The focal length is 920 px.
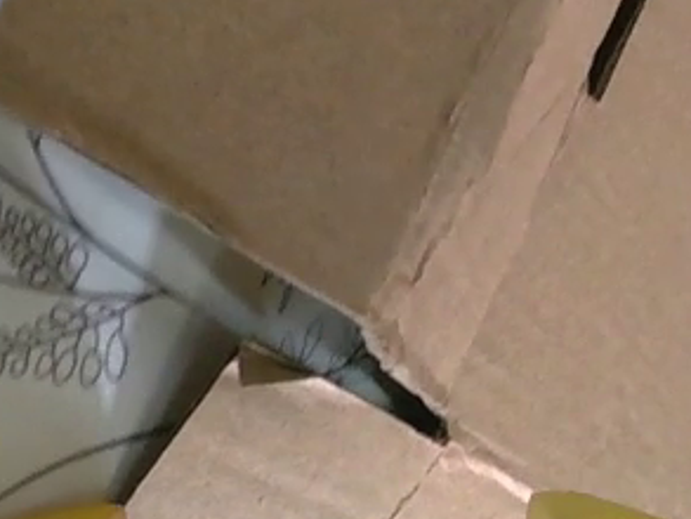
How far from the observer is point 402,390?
131 millimetres

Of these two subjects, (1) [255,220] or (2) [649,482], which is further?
(2) [649,482]

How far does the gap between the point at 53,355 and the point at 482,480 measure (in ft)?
0.251

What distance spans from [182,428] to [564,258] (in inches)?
2.48

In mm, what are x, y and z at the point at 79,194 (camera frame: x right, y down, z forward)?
(-25, -6, 84)

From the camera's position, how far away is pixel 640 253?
15.4cm

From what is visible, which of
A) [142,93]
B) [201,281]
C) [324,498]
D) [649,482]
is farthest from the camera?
[649,482]

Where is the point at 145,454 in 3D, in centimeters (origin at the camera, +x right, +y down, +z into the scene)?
(-2.1, 2.1, 9.8)

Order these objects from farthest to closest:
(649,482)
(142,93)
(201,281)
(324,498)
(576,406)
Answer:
1. (649,482)
2. (576,406)
3. (324,498)
4. (201,281)
5. (142,93)

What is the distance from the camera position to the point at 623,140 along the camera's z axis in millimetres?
139

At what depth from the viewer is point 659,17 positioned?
13.8 cm

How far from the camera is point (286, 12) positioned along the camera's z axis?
79 mm

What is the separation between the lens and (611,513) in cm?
8.8

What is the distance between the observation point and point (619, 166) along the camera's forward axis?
0.140m

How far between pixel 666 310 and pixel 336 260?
10.6cm

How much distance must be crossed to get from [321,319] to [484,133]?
0.127ft

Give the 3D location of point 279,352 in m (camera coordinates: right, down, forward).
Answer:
(-0.008, 0.011, 0.110)

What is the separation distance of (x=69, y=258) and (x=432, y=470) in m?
0.067

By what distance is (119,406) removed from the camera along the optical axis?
0.307 ft

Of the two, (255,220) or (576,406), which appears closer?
(255,220)

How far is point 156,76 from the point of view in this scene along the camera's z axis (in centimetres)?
7.6

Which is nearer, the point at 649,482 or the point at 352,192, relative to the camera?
the point at 352,192

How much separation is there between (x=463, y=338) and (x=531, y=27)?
4.3cm
